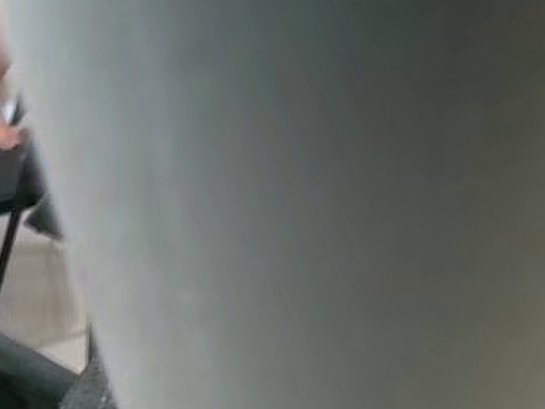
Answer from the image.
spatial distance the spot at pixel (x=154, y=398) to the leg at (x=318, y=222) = 2.8cm
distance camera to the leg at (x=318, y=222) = 5.0cm
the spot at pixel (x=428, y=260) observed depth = 5.0cm
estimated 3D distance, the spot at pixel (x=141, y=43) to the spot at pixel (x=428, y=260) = 3.0cm
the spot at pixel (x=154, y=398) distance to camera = 6.2cm
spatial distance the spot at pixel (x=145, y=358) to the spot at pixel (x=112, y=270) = 1.0cm
